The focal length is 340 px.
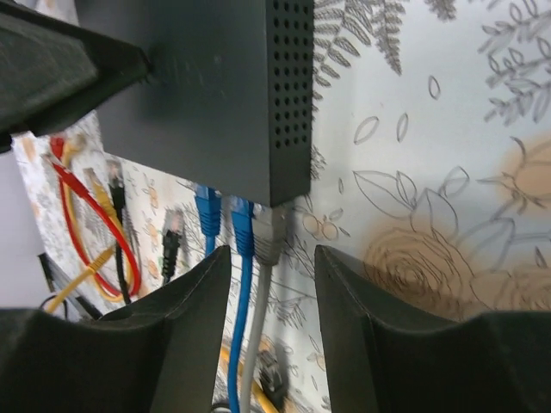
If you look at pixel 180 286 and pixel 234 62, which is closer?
pixel 180 286

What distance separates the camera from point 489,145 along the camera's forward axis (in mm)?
95

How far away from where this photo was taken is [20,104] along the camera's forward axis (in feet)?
0.400

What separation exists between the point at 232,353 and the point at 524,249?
15.2 centimetres

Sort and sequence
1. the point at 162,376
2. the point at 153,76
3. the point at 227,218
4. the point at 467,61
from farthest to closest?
1. the point at 227,218
2. the point at 153,76
3. the point at 467,61
4. the point at 162,376

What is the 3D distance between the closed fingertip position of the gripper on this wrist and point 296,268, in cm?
2.3

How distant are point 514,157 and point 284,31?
0.080 metres

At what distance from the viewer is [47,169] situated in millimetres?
468

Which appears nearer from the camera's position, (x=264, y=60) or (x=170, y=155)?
(x=264, y=60)

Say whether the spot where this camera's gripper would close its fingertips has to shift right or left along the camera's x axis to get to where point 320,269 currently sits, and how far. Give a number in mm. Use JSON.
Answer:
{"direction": "right", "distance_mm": 19}

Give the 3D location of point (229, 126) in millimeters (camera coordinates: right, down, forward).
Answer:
(-18, -33, 132)

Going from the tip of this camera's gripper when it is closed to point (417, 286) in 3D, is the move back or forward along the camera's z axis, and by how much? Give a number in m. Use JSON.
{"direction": "back", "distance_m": 0.026}

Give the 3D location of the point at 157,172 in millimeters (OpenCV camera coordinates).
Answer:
(-84, -27, 239)

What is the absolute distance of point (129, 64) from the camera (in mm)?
154

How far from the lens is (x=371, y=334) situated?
64 millimetres

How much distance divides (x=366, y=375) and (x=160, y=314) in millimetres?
46

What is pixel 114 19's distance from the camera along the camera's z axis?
0.168 meters

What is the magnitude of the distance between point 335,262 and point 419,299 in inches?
1.38

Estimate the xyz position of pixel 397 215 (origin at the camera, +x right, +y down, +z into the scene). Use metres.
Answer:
(0.043, 0.002, 0.121)

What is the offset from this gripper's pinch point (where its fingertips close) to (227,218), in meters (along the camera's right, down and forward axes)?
(-0.026, -0.014, 0.045)

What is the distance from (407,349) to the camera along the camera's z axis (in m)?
0.047

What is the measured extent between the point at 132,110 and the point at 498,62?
168mm

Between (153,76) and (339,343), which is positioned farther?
(153,76)

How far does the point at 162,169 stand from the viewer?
7.06 inches

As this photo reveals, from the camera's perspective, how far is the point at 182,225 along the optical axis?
0.235m

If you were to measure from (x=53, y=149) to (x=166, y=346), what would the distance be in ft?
1.332

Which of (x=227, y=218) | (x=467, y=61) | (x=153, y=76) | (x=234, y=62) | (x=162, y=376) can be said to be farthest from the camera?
(x=227, y=218)
